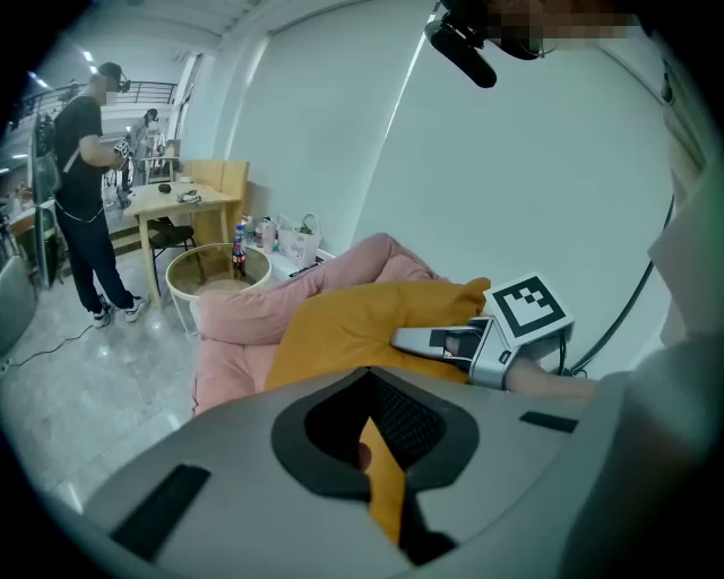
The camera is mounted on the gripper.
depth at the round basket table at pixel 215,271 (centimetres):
109.7
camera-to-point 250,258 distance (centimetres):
104.5
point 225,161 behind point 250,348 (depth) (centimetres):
48.1
